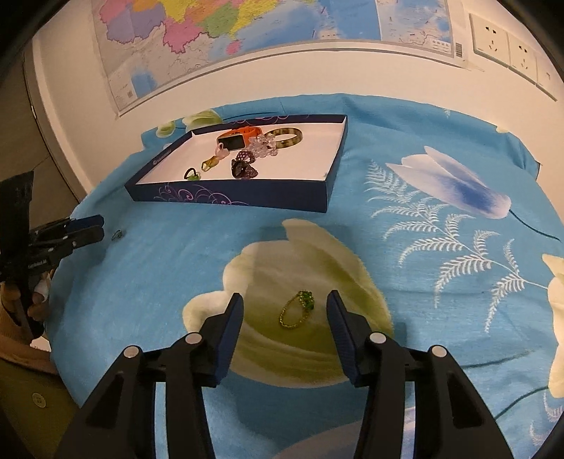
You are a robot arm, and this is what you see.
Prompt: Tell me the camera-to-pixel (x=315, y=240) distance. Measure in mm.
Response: 161 millimetres

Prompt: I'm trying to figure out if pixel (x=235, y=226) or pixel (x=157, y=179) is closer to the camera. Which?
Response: Pixel (x=235, y=226)

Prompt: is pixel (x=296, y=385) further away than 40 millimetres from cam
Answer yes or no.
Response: Yes

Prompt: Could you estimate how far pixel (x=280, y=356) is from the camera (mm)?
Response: 110 millimetres

